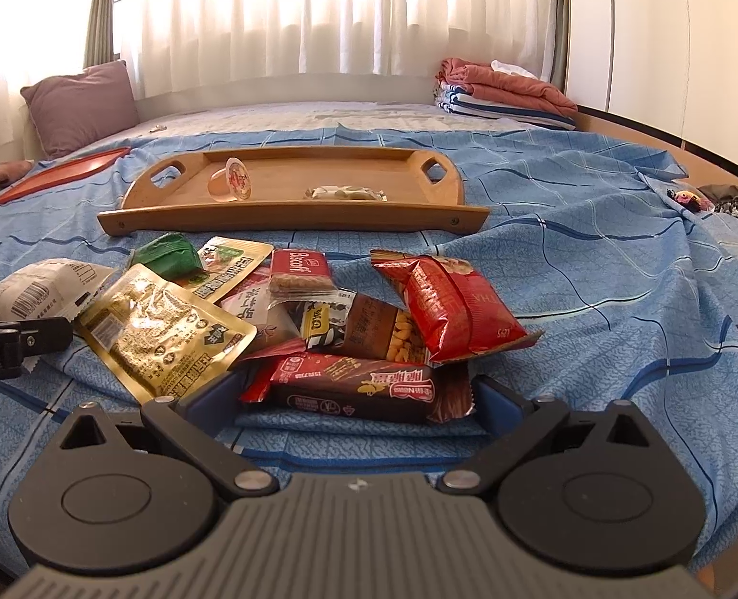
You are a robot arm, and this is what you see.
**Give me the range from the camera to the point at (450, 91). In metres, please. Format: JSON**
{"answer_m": 1.25}

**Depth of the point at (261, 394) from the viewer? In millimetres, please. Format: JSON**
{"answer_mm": 134}

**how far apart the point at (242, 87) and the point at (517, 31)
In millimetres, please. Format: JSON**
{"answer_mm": 1371}

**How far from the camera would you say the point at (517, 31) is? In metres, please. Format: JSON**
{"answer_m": 1.27}

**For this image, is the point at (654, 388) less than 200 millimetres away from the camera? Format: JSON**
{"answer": true}

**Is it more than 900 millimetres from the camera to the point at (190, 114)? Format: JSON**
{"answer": true}

